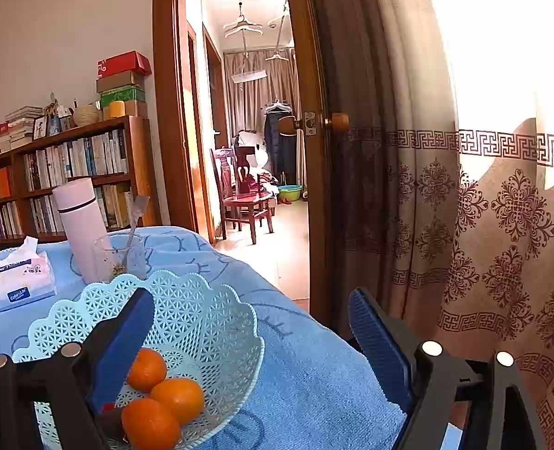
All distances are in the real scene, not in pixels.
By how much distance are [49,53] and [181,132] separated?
105.6cm

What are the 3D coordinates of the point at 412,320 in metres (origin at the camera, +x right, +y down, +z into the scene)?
(0.438, 0.303, 0.796)

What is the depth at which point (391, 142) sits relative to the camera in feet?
2.886

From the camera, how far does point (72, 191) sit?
0.311 m

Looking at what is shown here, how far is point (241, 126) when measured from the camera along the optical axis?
4.931 m

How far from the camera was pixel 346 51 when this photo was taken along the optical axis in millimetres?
854

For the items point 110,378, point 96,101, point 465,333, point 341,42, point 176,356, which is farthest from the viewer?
point 96,101

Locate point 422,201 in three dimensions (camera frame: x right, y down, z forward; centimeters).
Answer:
(39.8, -5.9, 70.2)

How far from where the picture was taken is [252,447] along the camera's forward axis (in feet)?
0.481

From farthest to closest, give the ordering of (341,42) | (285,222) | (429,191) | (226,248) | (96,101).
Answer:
(285,222)
(226,248)
(96,101)
(341,42)
(429,191)

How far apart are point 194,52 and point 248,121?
2878 millimetres

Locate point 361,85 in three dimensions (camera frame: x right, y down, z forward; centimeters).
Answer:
(30.4, -48.0, 87.4)

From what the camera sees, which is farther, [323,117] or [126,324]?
[323,117]

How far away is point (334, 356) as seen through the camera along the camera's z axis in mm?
207

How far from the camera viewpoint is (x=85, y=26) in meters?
1.039

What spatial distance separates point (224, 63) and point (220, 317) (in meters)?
5.137

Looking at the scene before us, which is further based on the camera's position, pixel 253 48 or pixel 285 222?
pixel 253 48

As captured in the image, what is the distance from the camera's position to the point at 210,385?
0.202 m

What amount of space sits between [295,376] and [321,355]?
1.09 inches

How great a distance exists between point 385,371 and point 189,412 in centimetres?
14.9

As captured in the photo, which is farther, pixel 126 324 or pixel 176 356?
pixel 176 356

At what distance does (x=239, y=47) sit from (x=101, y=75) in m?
3.854

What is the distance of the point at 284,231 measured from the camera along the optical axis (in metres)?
3.066
